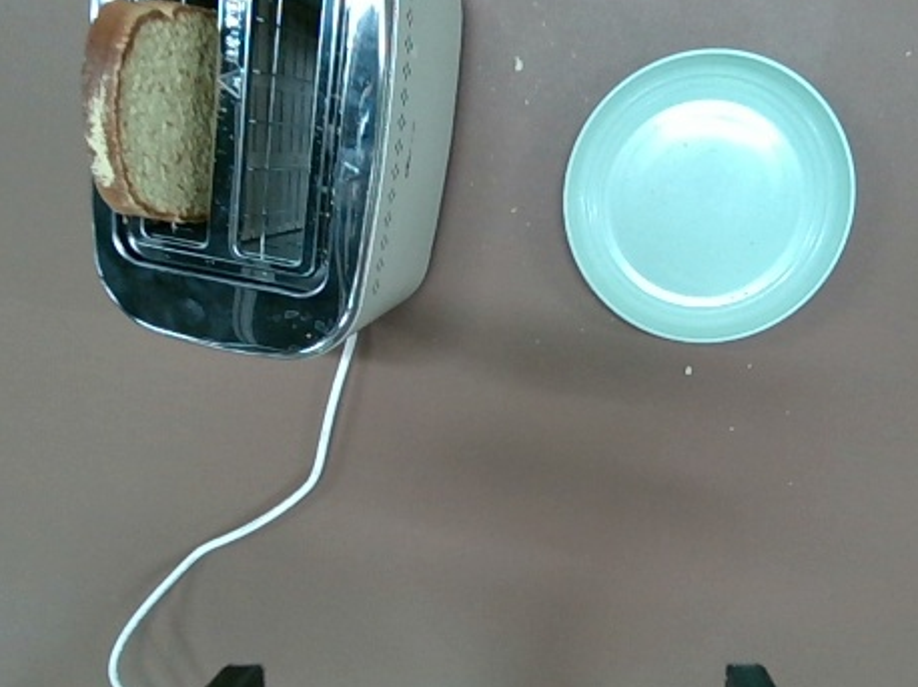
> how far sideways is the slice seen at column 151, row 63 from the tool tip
Around 17.7 cm to the left.
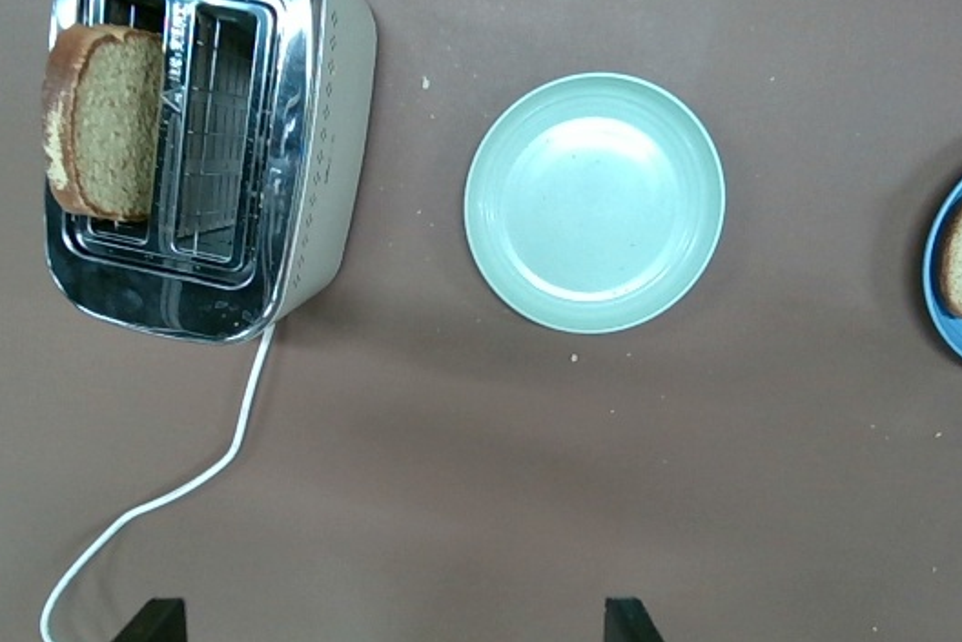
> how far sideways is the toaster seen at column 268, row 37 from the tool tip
Around 8.4 cm to the left.
